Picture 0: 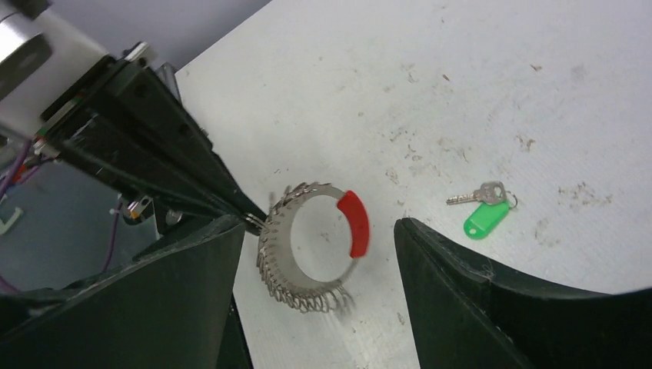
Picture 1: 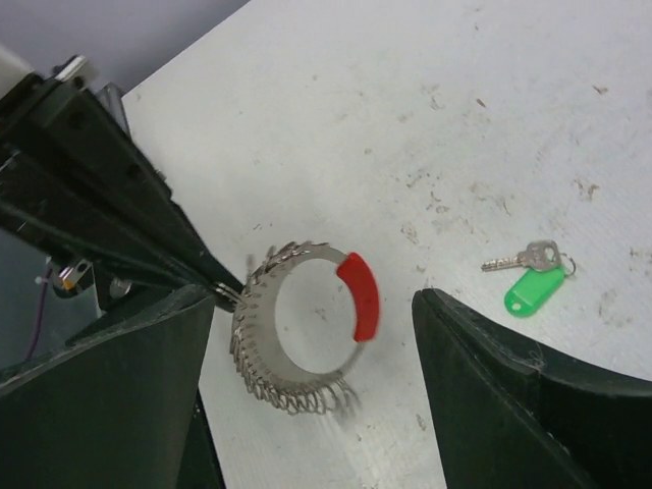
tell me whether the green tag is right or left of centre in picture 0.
Right
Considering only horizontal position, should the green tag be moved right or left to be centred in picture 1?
Left
